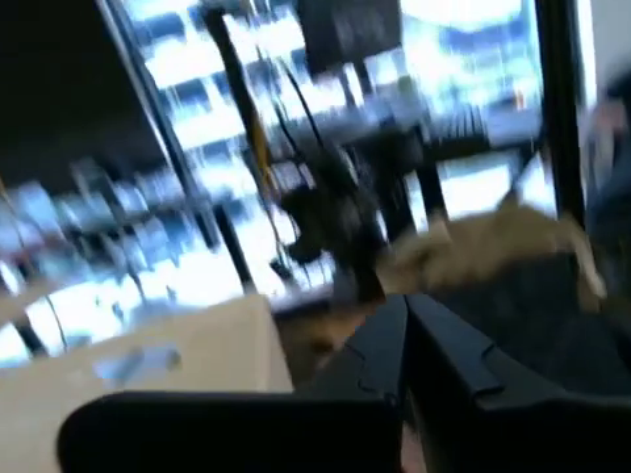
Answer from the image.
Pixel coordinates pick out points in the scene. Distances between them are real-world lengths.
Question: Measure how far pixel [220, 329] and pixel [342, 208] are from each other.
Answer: ~23.3 cm

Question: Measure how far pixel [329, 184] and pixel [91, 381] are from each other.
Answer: ~34.8 cm

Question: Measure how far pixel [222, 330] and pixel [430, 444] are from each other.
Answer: ~37.1 cm

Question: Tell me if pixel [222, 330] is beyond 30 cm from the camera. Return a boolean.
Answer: true

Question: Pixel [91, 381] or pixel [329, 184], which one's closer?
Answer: pixel [91, 381]

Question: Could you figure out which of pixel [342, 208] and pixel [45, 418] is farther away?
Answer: pixel [342, 208]

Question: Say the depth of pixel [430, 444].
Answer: ~7.7 cm

